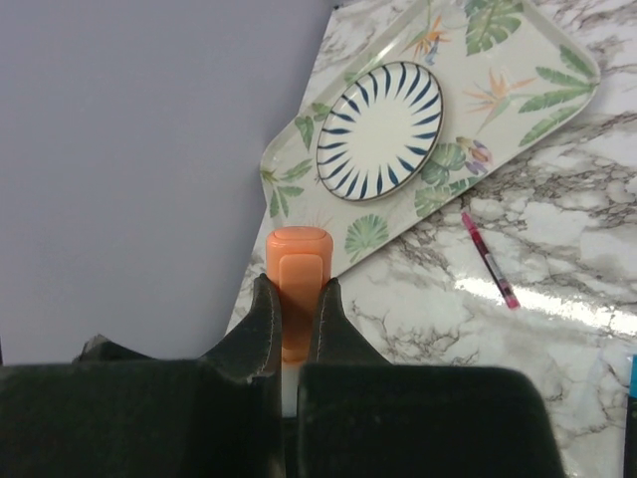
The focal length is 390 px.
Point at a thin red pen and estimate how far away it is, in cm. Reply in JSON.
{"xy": [488, 259], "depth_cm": 40.0}
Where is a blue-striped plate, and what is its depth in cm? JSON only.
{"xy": [380, 119], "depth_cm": 54.0}
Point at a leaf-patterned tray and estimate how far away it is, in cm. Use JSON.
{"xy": [557, 60], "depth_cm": 40.9}
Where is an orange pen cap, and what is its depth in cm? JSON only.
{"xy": [300, 270], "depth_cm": 13.1}
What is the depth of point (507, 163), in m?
0.42
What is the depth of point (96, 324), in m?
0.56
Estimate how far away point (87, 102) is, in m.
0.51
